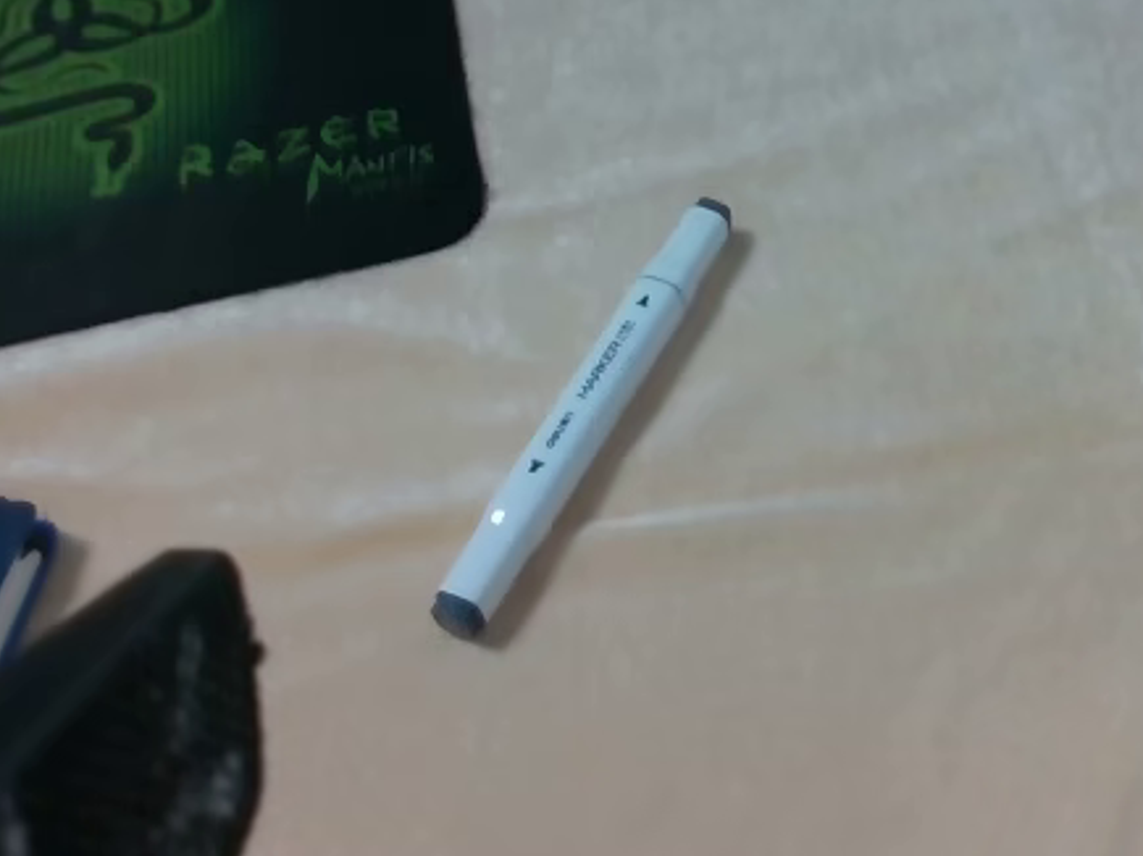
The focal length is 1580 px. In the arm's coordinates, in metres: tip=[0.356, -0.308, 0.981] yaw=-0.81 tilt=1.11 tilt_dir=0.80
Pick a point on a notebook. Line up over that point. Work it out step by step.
Notebook: pixel (6, 536)
Where the gripper would land: below the image
Offset right in the image ≈ -0.227 m
Offset up in the image ≈ 0.161 m
Image right, in the arm's axes = (cos(yaw), sin(yaw)) = (cos(-0.81), sin(-0.81)) = (0.689, -0.724)
Image up, in the arm's axes = (-sin(yaw), cos(yaw)) = (0.724, 0.689)
Move = offset right × image right + offset up × image up = -0.227 × (0.689, -0.724) + 0.161 × (0.724, 0.689) = (-0.040, 0.275) m
New position = tip + move = (0.356, -0.308) + (-0.040, 0.275) = (0.316, -0.033) m
Distance to move = √((-0.040)² + 0.275²) = 0.278 m
Lined up before the move (within 0.02 m)? 0.278 ≥ 0.02, so no
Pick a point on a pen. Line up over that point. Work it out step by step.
Pen: pixel (521, 510)
Where the gripper would land: below the image
Offset right in the image ≈ -0.095 m
Offset up in the image ≈ 0.162 m
Image right, in the arm's axes = (cos(yaw), sin(yaw)) = (cos(-0.81), sin(-0.81)) = (0.689, -0.724)
Image up, in the arm's axes = (-sin(yaw), cos(yaw)) = (0.724, 0.689)
Move = offset right × image right + offset up × image up = -0.095 × (0.689, -0.724) + 0.162 × (0.724, 0.689) = (0.052, 0.180) m
New position = tip + move = (0.356, -0.308) + (0.052, 0.180) = (0.408, -0.128) m
Distance to move = √(0.052² + 0.180²) = 0.187 m
Lined up before the move (within 0.02 m)? 0.187 ≥ 0.02, so no
